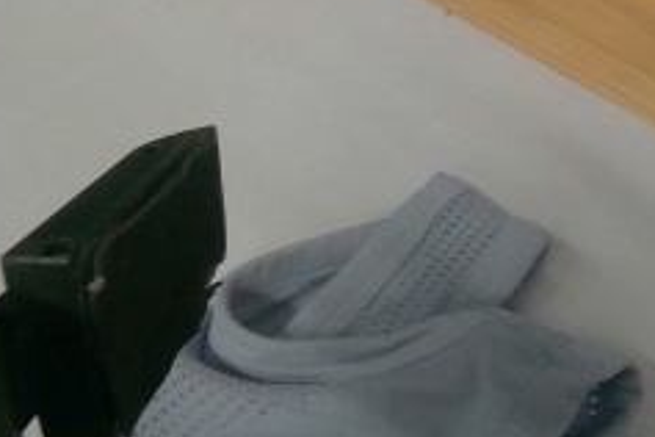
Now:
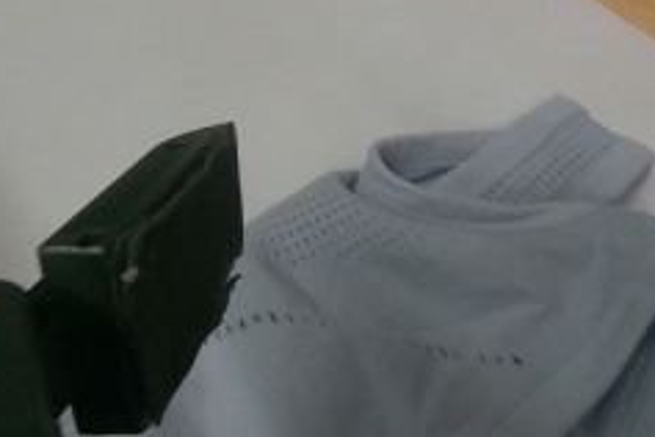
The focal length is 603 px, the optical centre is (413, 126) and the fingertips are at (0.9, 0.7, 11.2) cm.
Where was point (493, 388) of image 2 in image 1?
out of view
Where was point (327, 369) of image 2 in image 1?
out of view
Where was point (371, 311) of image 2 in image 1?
out of view
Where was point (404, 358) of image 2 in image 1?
out of view
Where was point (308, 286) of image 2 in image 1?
out of view
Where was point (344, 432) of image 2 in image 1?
out of view
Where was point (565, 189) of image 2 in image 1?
[449, 293]
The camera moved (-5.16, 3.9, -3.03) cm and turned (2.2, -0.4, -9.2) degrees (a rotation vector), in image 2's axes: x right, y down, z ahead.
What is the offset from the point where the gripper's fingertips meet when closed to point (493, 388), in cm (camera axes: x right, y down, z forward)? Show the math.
Same point in image 1: out of view, so can't triangulate
Depth by eye ≈ 17.9 cm
Right of the camera = (x - centre x) × depth / focal length = (493 - 413) × 17.9 / 603 = 2.4 cm
Down from the camera = (y - centre y) × depth / focal length = (388 - 126) × 17.9 / 603 = 7.8 cm
From the fingertips = (right, down, depth) - fingertips = (2.4, 7.8, 17.9) - (0.9, 0.7, 11.2) = (1.5, 7.1, 6.7) cm
Would closing now pinch that exact spot? no
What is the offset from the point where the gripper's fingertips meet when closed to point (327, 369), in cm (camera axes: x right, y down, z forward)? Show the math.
Same point in image 1: out of view, so can't triangulate
Depth by eye ≈ 18.2 cm
Right of the camera = (x - centre x) × depth / focal length = (327 - 413) × 18.2 / 603 = -2.6 cm
Down from the camera = (y - centre y) × depth / focal length = (369 - 126) × 18.2 / 603 = 7.3 cm
From the fingertips = (right, down, depth) - fingertips = (-2.6, 7.3, 18.2) - (0.9, 0.7, 11.2) = (-3.5, 6.6, 7.0) cm
Would closing now pinch that exact spot? no
